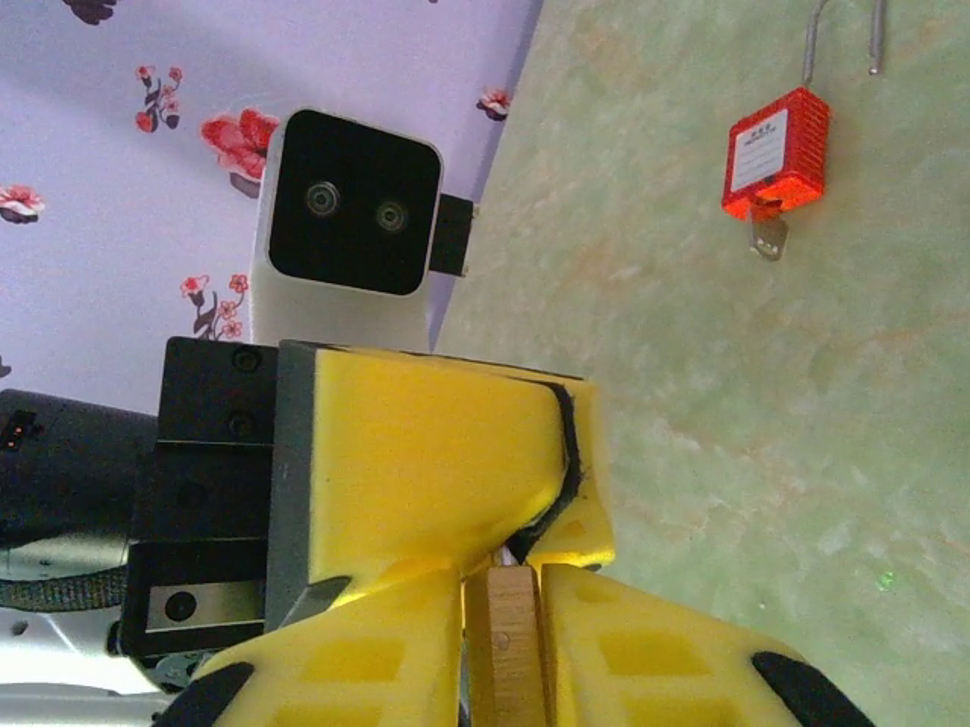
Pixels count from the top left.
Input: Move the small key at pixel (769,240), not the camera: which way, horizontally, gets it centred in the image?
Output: left
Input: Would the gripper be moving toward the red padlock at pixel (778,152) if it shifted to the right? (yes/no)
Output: yes
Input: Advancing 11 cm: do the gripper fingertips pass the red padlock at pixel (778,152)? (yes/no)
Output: no
